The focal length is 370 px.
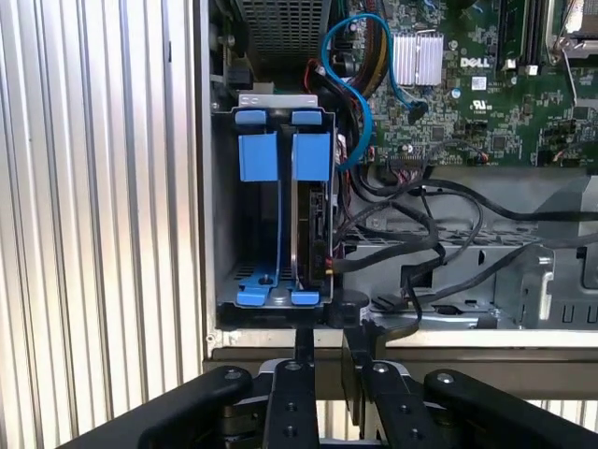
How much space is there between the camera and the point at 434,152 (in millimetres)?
341

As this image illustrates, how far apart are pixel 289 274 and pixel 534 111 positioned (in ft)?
0.903

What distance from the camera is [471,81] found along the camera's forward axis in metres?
0.332

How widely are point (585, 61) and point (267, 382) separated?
0.396 metres

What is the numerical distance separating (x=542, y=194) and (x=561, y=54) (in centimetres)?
12.6

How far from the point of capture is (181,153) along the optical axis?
14.38 inches

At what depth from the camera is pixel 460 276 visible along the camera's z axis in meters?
0.276

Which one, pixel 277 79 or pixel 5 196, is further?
pixel 5 196

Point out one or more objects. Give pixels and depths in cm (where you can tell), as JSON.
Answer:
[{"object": "black wire", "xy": [391, 250]}, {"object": "blue wire", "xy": [360, 103]}, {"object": "disk", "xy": [302, 224], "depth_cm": 21.9}]

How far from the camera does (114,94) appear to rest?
14.00 inches

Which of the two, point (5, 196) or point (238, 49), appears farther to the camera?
point (5, 196)

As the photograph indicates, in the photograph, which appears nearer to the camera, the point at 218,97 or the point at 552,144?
the point at 218,97

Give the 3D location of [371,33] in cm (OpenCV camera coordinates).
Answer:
(5.1, -14.0, 26.3)

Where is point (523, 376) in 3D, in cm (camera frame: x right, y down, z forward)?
(13.1, 8.6, 21.3)

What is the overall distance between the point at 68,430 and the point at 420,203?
0.451m

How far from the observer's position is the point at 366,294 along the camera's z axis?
10.86 inches

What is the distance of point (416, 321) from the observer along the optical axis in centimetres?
23.4

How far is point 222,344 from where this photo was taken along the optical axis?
21.1cm
